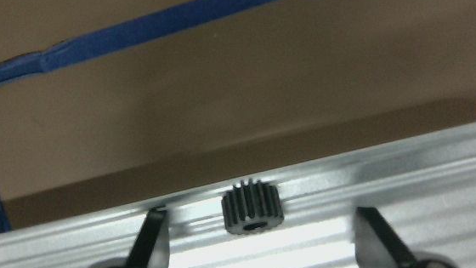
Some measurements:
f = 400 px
**Question:** How far should the jaws open to grab the small black toothed bearing gear in millimetres?
**Answer:** 21 millimeters

**Question:** Next, the distance between the small black toothed bearing gear located at [251, 207] and the ribbed metal tray located at [432, 183]. (in millimetres)
**Answer:** 69 millimeters

**Question:** distance camera the ribbed metal tray
(in millimetres)
**Answer:** 148 millimeters

**Question:** Depth reading at the small black toothed bearing gear in millimetres?
**Answer:** 139 millimeters

